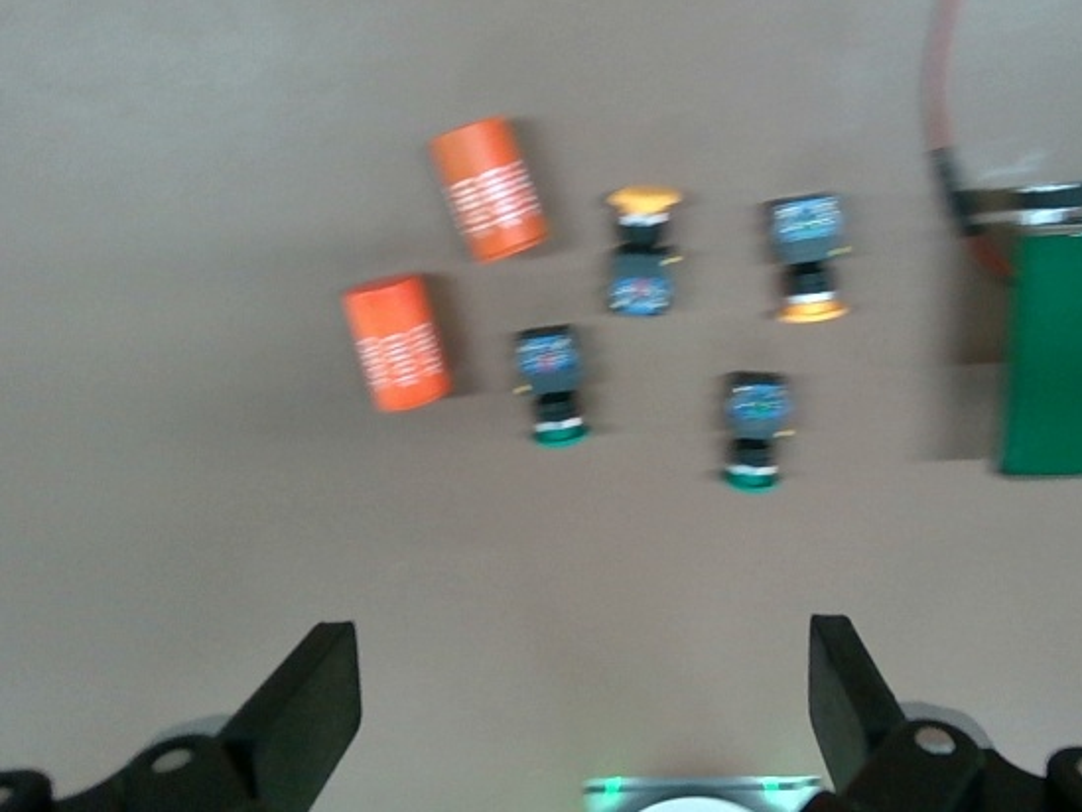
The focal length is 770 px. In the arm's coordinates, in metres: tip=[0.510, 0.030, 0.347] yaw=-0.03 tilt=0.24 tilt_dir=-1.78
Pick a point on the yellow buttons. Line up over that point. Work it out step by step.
Yellow buttons: pixel (641, 251)
Where the gripper would land: (643, 276)
Error right in the picture ≈ 0.000 m
Error up in the picture ≈ 0.016 m
Picture right, in the arm's axes = (cos(yaw), sin(yaw)) = (cos(-0.03), sin(-0.03)) = (1.000, -0.030)
Picture up, in the arm's axes = (-sin(yaw), cos(yaw)) = (0.030, 1.000)
Move = error right × picture right + error up × picture up = 0.000 × (1.000, -0.030) + 0.016 × (0.030, 1.000) = (0.000, 0.016) m
New position = tip + move = (0.510, 0.030) + (0.000, 0.016) = (0.510, 0.046) m
Length of the move = √(0.000² + 0.016²) = 0.016 m
Already lined up (within 0.02 m)? 0.016 < 0.02, so yes
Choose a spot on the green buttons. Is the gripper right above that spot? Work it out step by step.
Green buttons: pixel (554, 387)
Where the gripper would land: (643, 276)
Error right in the picture ≈ -0.059 m
Error up in the picture ≈ -0.073 m
Picture right, in the arm's axes = (cos(yaw), sin(yaw)) = (cos(-0.03), sin(-0.03)) = (1.000, -0.030)
Picture up, in the arm's axes = (-sin(yaw), cos(yaw)) = (0.030, 1.000)
Move = error right × picture right + error up × picture up = -0.059 × (1.000, -0.030) + (-0.073) × (0.030, 1.000) = (-0.061, -0.071) m
New position = tip + move = (0.510, 0.030) + (-0.061, -0.071) = (0.449, -0.041) m
Length of the move = √((-0.061)² + (-0.071)²) = 0.094 m
Lined up (within 0.02 m)? 0.094 ≥ 0.02, so no
